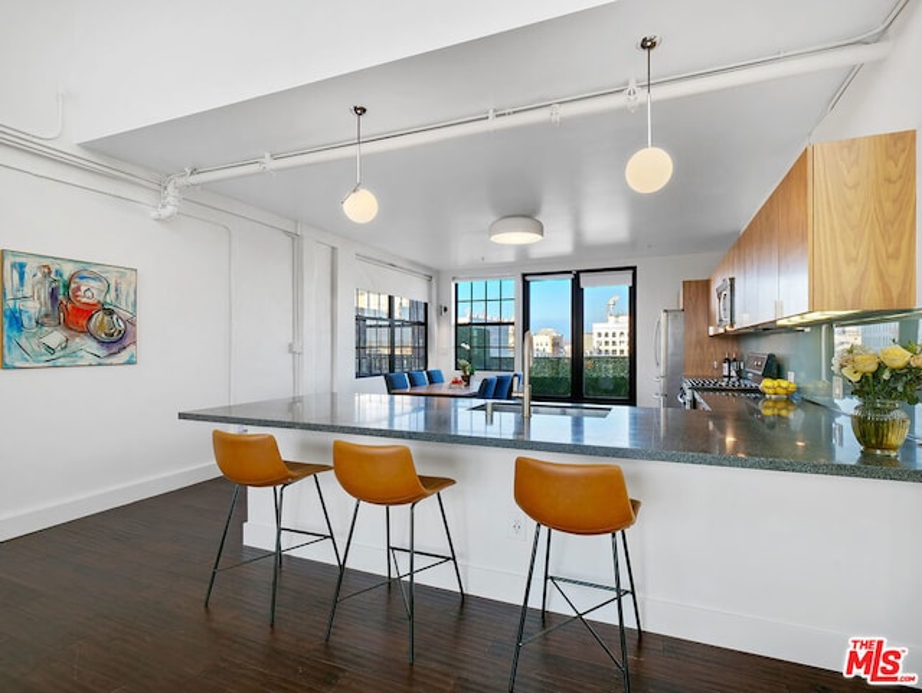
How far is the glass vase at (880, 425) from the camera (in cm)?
172.3
